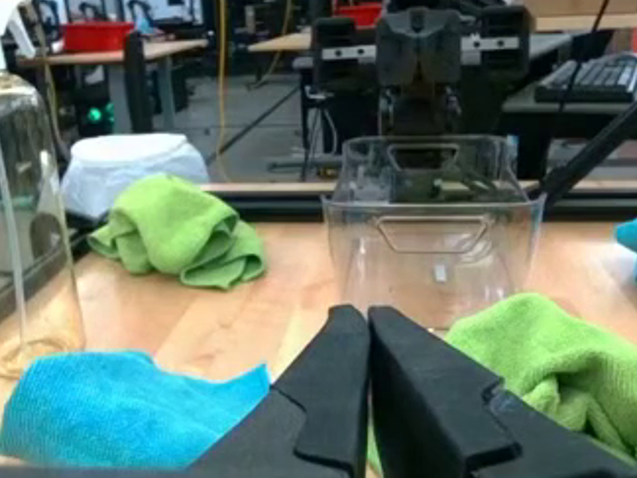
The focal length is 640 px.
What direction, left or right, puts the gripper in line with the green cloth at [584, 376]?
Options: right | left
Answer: right
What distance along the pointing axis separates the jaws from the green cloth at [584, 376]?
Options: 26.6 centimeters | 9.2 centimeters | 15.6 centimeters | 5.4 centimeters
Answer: 15.6 centimeters
